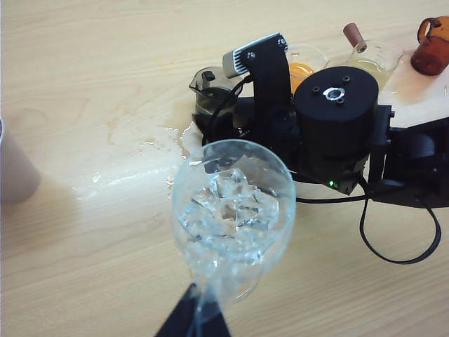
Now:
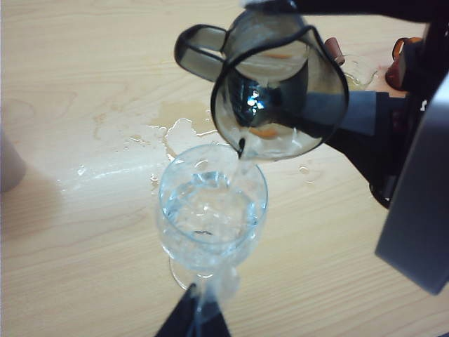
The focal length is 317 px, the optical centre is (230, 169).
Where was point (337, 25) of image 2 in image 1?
[354, 11]
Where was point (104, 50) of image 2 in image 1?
[114, 53]
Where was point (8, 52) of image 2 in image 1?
[19, 61]
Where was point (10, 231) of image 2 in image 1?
[26, 242]
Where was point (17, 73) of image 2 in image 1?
[29, 82]
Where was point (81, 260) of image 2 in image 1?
[98, 270]
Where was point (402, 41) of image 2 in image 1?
[428, 21]
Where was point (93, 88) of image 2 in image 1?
[105, 92]
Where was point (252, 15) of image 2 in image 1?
moved
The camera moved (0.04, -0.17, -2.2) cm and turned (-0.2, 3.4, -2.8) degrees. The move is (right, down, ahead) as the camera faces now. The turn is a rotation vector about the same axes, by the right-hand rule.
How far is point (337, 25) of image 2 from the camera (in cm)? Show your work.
Match in image 1: (354, 11)
Lens distortion: small
Corrected for the turn = (354, 11) rotated by (0.2, -3.4, 2.8) degrees = (340, 19)
Disparity in y = 19 - 25 = -6 px, too small to triangulate
Estimated depth ≈ 57.4 cm
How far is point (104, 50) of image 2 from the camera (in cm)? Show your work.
Match in image 1: (114, 53)
Lens distortion: small
Corrected for the turn = (114, 53) rotated by (0.2, -3.4, 2.8) degrees = (98, 43)
Disparity in y = 43 - 50 = -7 px, too small to triangulate
Estimated depth ≈ 49.1 cm
